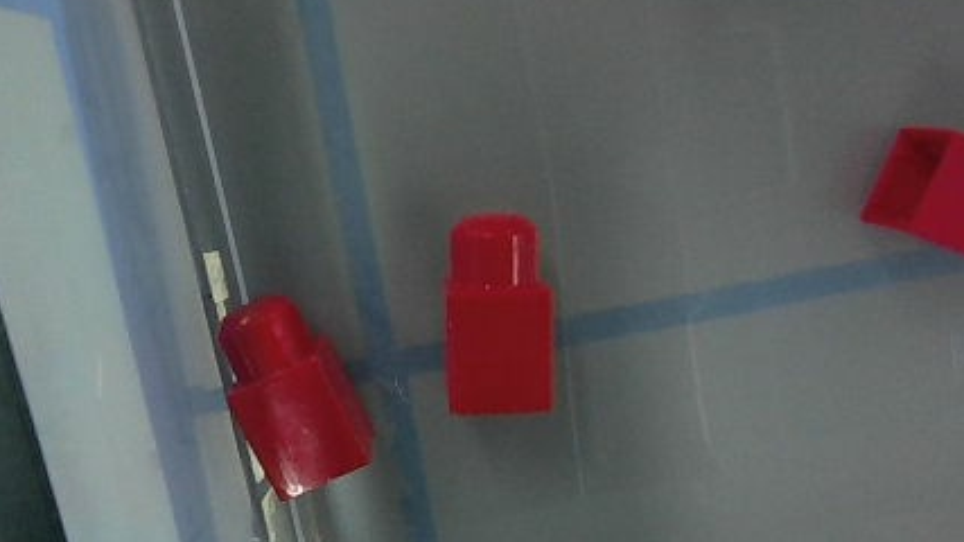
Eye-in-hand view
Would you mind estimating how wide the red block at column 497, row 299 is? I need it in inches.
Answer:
~1.2 inches
